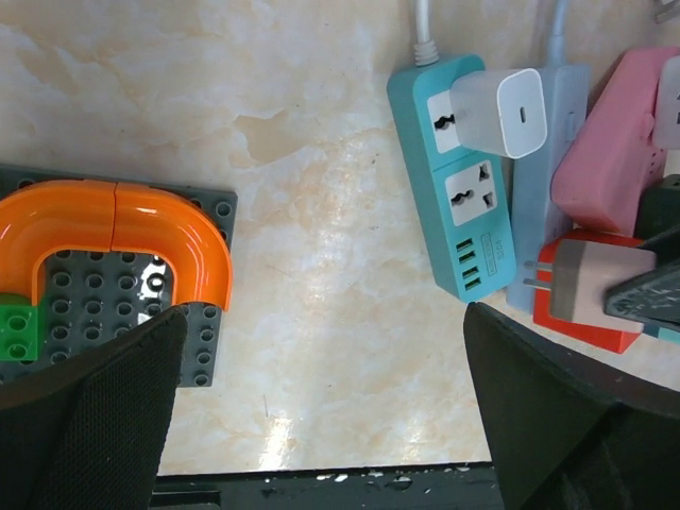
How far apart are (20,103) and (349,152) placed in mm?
175

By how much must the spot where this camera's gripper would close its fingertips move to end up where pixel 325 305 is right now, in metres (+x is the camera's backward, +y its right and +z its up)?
(-0.168, -0.006, -0.015)

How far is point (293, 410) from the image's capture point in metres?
0.339

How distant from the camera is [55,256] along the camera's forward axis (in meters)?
0.233

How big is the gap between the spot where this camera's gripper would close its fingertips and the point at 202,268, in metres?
0.127

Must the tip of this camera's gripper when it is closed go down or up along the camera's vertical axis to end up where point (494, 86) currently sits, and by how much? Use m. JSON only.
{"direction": "up", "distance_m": 0.102}

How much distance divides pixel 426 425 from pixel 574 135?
25.4 centimetres

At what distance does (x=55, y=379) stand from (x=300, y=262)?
21.8 centimetres

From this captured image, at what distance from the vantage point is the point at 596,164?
286mm

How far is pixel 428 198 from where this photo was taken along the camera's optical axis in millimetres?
290

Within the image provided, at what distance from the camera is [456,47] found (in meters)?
0.287

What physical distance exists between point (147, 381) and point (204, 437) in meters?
0.235

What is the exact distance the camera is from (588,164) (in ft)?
0.947

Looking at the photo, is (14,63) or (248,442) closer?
(14,63)

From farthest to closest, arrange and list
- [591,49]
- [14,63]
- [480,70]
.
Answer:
[591,49], [480,70], [14,63]

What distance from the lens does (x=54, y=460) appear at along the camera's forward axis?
7.2 centimetres

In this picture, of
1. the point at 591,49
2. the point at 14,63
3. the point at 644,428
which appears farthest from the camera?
the point at 591,49

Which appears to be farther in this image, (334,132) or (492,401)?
(334,132)

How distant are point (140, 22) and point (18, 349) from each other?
0.576 ft

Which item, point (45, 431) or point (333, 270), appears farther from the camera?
point (333, 270)

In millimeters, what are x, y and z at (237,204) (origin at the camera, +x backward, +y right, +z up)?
(-272, -61, 30)

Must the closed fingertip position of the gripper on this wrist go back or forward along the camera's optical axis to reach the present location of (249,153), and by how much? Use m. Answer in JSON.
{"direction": "forward", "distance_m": 0.116}

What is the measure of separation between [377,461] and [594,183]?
27.2 centimetres

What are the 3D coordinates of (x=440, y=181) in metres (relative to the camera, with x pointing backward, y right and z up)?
(-0.279, 0.060, 0.045)

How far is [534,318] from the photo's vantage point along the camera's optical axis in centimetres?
33.2

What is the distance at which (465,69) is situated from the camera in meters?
0.261

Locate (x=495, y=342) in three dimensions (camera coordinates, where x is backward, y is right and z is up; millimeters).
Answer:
(-124, 42, -24)
